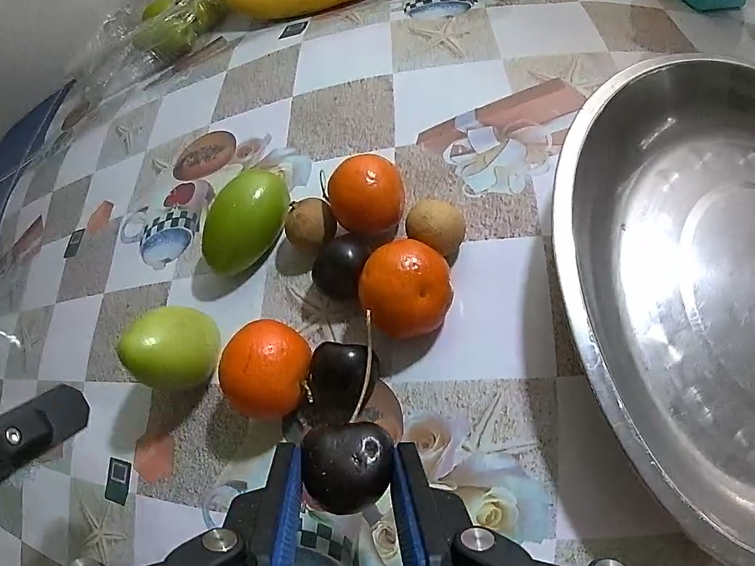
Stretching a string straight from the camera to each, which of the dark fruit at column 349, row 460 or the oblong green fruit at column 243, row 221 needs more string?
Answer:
the oblong green fruit
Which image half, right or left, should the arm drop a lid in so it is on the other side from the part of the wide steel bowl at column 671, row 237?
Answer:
left
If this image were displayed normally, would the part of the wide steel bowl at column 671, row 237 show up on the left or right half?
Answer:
right
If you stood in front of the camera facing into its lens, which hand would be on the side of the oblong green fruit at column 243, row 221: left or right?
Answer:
right
